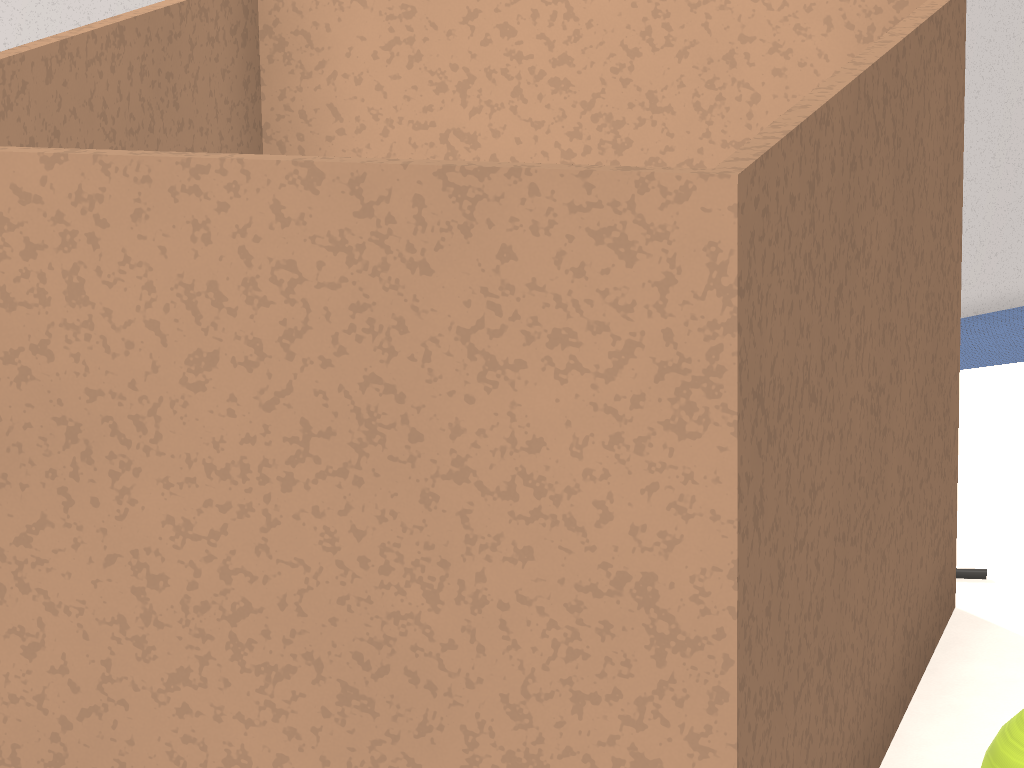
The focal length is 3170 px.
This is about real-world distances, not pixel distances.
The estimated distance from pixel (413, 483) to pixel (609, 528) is 4.9 cm.
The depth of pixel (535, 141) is 112.0 cm.
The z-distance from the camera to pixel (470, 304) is 74.3 cm.
